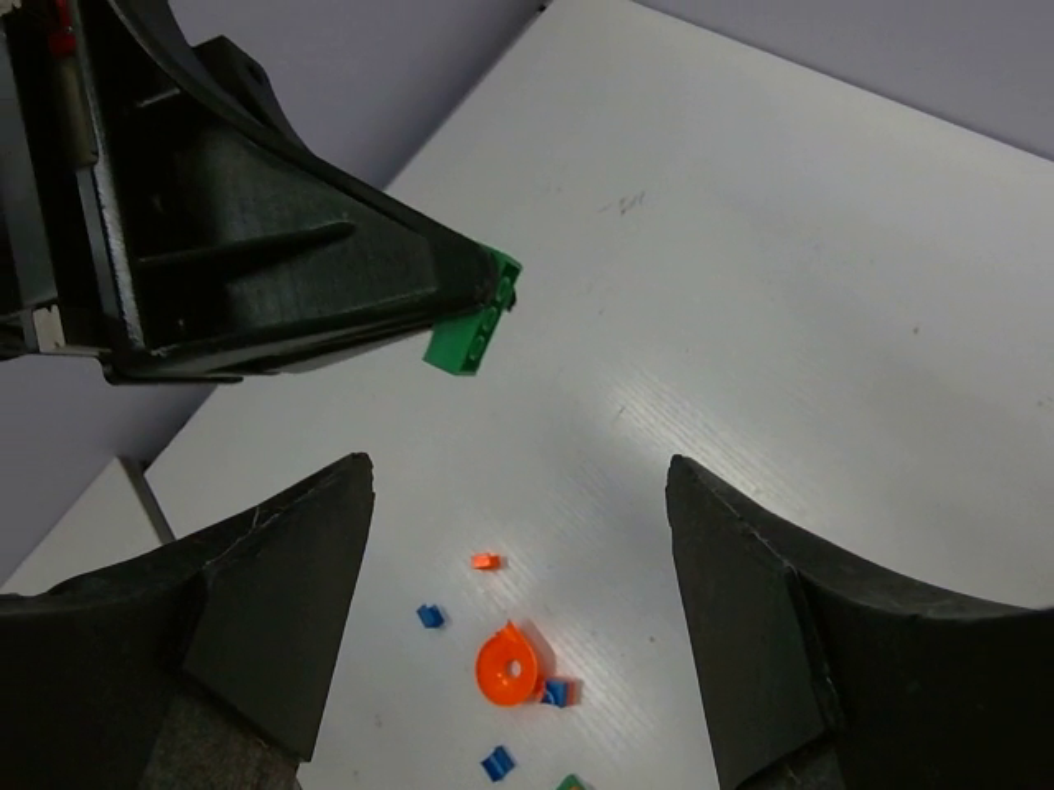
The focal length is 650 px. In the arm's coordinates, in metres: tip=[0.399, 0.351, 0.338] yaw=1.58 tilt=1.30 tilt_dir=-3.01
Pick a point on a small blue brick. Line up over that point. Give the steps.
Small blue brick: pixel (499, 764)
Going straight down, the gripper lands at: (732, 595)
Gap right in the image: about -0.164 m
Gap up in the image: about -0.105 m
Image right, in the arm's axes = (cos(yaw), sin(yaw)) = (cos(1.58), sin(1.58)) = (-0.009, 1.000)
Image up, in the arm's axes = (-sin(yaw), cos(yaw)) = (-1.000, -0.009)
Move = gap right * image right + gap up * image up = -0.164 * (-0.009, 1.000) + (-0.105) * (-1.000, -0.009) = (0.106, -0.163) m
New position = tip + move = (0.399, 0.351) + (0.106, -0.163) = (0.505, 0.188) m
Distance to move = sqrt(0.106^2 + (-0.163)^2) = 0.194 m
Already lined up (within 0.02 m)? 0.194 >= 0.02, so no
